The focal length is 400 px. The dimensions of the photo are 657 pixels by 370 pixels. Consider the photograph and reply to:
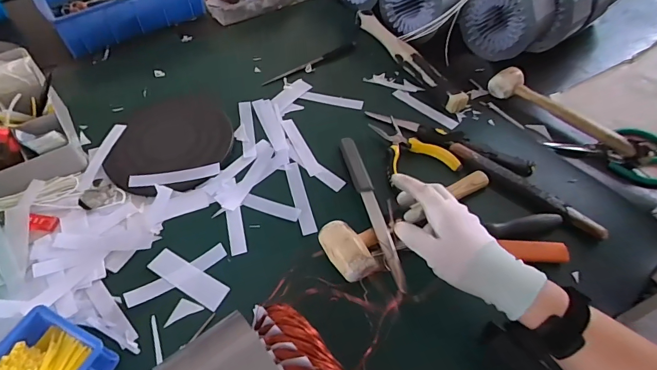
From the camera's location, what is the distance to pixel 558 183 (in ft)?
2.142

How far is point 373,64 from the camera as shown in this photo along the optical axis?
80.5cm

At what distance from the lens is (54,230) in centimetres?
53.9

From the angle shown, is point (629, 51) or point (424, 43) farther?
point (629, 51)

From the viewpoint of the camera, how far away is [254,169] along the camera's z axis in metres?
0.622

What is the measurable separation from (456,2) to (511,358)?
0.651 meters

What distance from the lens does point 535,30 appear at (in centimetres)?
79.9

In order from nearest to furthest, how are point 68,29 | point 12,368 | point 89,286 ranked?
point 12,368, point 89,286, point 68,29

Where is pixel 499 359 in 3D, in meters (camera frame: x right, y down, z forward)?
(0.183, 0.188, 0.427)

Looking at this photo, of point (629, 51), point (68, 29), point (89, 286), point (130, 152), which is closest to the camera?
point (89, 286)

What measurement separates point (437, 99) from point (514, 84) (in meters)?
0.156

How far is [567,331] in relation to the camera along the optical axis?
364mm

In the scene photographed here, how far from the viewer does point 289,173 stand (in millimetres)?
611

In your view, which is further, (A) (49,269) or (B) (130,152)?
(B) (130,152)

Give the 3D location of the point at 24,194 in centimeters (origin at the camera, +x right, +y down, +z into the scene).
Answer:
(-42.7, 1.3, 56.0)

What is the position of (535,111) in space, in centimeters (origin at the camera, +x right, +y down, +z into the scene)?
(38.3, -13.6, 73.6)

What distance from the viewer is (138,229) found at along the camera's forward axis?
1.787 feet

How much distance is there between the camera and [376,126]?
673 mm

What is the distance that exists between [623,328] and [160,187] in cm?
56.3

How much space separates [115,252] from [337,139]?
36.1 centimetres

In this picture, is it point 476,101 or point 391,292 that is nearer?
point 391,292

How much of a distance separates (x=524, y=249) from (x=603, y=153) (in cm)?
29.5

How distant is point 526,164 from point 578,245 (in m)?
0.140
